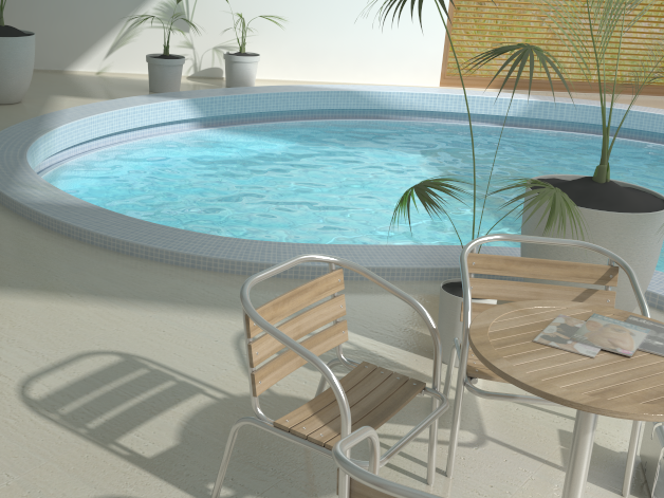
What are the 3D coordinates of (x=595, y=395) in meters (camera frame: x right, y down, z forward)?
(0.65, 0.36, 2.40)

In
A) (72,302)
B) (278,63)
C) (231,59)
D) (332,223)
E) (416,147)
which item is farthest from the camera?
(278,63)

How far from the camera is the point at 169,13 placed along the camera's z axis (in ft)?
34.0

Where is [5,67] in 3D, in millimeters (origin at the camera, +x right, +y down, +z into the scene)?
(-2956, -1646, 8230)

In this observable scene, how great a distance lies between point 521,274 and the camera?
350 centimetres

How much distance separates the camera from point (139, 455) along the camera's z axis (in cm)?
324

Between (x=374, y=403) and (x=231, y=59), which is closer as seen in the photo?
(x=374, y=403)

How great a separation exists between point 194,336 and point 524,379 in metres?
2.04

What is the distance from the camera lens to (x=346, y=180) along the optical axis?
7.92 m

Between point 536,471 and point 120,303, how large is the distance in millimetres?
2059

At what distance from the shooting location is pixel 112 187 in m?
7.12

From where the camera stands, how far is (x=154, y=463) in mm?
3199

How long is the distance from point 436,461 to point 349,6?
8144 millimetres

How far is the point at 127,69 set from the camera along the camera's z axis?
1049cm

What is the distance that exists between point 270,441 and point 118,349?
0.92m

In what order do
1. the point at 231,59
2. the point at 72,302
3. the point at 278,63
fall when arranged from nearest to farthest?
1. the point at 72,302
2. the point at 231,59
3. the point at 278,63

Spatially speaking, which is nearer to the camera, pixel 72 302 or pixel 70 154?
pixel 72 302

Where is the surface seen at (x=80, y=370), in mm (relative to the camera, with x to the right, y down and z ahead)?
(-1015, 492, 3763)

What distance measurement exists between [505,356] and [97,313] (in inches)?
91.4

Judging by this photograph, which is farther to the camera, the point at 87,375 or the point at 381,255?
the point at 381,255

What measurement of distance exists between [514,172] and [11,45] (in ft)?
15.4

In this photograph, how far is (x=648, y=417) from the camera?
91.8 inches

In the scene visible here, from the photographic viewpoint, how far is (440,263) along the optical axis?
513 centimetres
